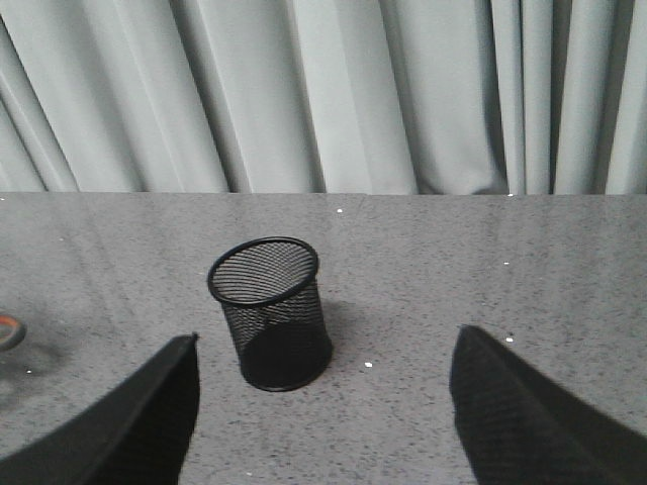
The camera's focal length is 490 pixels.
Tell me which way, left or right, the TCP should go for the scissors.
left

How deep is the scissors relative to the fingertips, in the gripper's pointing direction (inches)? Leave out the unit.
11.6

